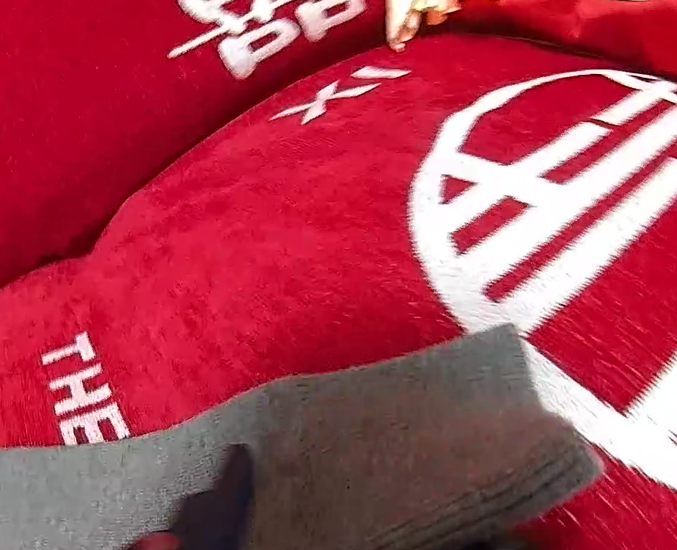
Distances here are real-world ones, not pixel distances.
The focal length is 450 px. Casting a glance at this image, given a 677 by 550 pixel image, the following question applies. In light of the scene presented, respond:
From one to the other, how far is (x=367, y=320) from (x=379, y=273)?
2.3 centimetres

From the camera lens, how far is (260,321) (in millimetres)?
186

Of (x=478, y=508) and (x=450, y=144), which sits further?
(x=450, y=144)

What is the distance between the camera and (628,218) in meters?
0.157

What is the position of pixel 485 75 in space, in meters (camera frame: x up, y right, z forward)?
(0.144, 0.103, 0.288)

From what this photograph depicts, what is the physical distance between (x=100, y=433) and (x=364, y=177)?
18.1 centimetres

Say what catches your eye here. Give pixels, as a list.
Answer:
- ribbed sleeve cuff (412, 467)

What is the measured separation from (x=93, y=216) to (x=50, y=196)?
1.69 inches

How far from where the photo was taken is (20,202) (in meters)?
0.285

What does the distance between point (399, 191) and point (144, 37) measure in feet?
0.813

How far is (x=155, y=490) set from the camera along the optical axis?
0.143 m

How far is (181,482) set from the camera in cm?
14.2

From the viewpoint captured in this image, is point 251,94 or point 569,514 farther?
point 251,94

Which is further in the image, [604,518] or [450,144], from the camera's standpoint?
[450,144]

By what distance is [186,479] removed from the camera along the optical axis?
0.143 meters

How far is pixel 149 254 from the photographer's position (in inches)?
10.63

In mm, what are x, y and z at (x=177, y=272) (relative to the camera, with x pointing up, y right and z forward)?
(3, -89, 242)

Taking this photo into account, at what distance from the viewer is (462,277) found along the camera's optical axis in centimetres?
16.0
